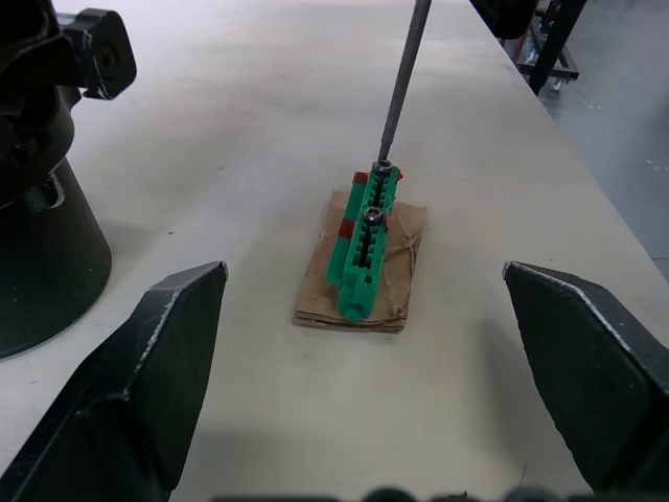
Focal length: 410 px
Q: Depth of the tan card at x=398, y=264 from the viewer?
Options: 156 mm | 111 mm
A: 111 mm
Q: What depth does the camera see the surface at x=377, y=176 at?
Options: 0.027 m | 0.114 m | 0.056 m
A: 0.114 m
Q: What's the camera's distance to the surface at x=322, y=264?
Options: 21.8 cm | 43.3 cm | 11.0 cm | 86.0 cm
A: 11.0 cm
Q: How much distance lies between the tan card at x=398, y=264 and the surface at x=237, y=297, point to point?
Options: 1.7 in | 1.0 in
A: 1.7 in
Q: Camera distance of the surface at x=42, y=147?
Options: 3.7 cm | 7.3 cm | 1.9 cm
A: 7.3 cm
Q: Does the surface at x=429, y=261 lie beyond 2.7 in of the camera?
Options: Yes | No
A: Yes
